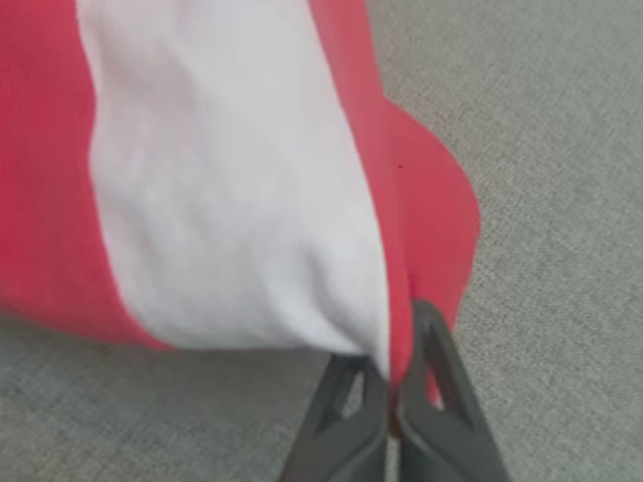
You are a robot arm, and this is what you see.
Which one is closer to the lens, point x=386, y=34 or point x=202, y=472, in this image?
point x=202, y=472
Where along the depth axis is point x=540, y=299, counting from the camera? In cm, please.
16.0
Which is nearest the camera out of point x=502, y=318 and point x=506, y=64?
point x=502, y=318
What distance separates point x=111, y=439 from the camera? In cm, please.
13.1
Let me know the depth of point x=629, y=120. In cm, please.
19.3
